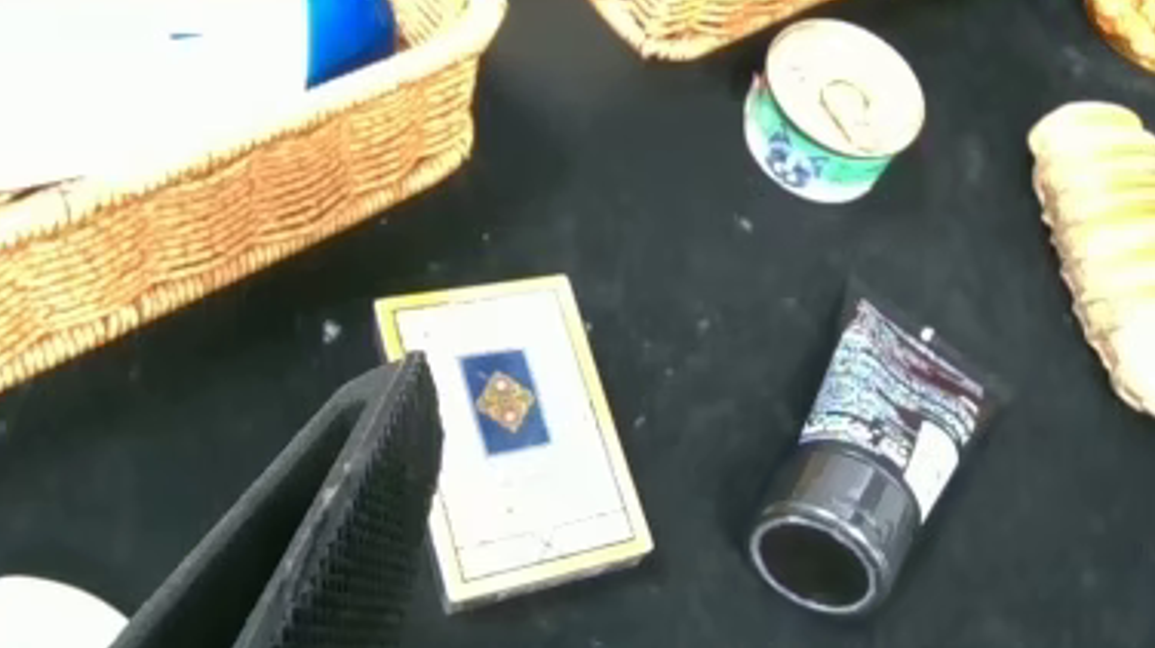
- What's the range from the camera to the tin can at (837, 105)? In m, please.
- 0.372 m
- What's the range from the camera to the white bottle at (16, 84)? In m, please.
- 0.267 m
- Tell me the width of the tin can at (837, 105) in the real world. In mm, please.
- 61 mm
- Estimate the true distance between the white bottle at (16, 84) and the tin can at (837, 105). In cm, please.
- 25.8 cm
